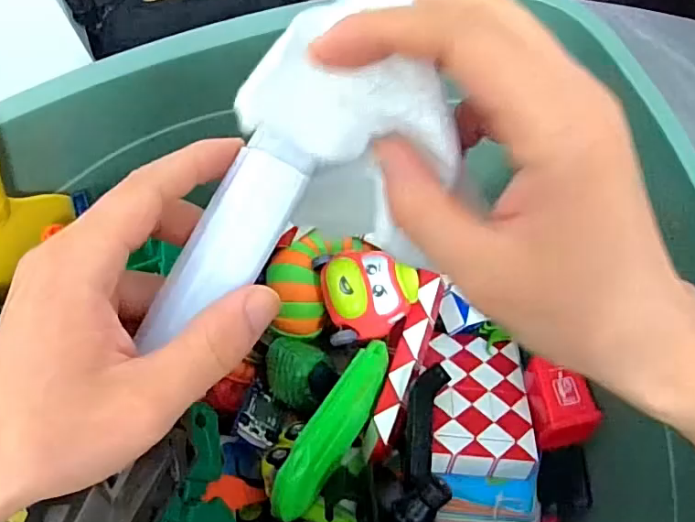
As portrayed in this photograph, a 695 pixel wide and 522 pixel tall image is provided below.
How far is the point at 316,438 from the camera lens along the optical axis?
0.33m

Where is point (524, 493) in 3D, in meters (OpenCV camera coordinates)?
(0.137, 0.160, 0.374)

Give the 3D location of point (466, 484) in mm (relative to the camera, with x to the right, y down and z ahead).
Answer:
(94, 157, 386)

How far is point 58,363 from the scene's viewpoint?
141 millimetres

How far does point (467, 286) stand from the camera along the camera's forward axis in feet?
0.55

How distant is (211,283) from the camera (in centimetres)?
18.4

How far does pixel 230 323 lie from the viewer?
17.2 centimetres

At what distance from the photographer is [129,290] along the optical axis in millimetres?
196

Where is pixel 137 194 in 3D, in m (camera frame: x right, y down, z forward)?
(-0.065, -0.022, 0.169)

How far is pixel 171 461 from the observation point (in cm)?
17.6

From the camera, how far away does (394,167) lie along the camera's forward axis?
6.96 inches

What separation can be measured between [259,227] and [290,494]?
0.642 feet

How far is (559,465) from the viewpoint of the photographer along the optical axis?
40.9 cm
